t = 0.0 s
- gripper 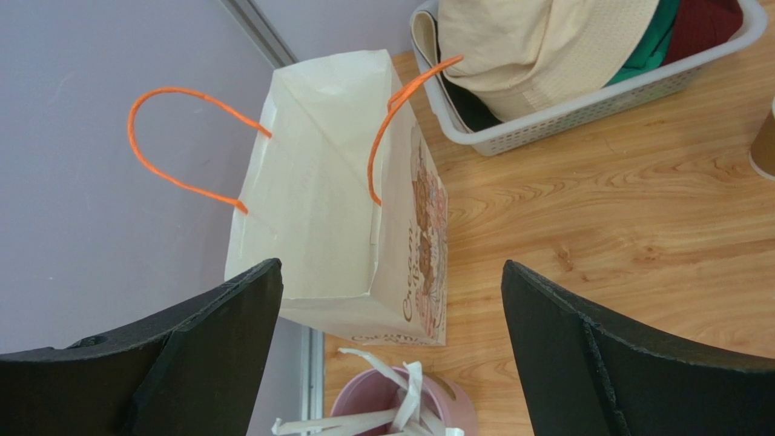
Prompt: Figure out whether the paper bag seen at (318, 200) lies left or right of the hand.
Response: Left

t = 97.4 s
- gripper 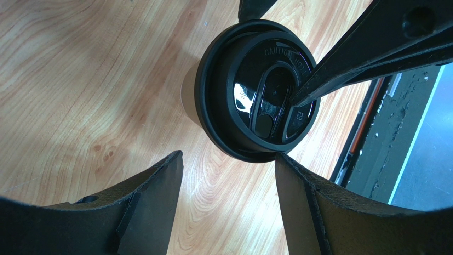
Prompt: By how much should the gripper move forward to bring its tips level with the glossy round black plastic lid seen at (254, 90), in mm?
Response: 16 millimeters

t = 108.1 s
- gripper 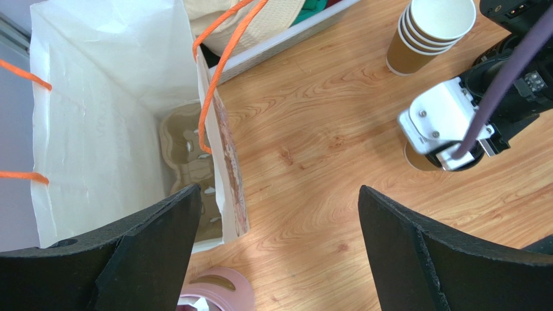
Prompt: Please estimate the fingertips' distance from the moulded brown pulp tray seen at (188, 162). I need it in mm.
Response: 324 millimeters

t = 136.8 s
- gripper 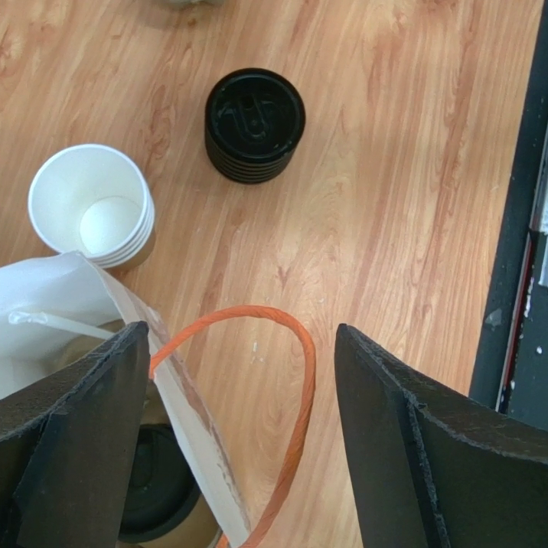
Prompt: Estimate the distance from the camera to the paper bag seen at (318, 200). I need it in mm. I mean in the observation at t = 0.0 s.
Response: 421 millimeters

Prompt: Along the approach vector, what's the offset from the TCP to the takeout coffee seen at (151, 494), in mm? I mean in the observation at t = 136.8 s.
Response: 25 millimeters

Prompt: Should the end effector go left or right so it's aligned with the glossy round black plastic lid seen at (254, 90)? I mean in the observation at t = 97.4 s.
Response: Right

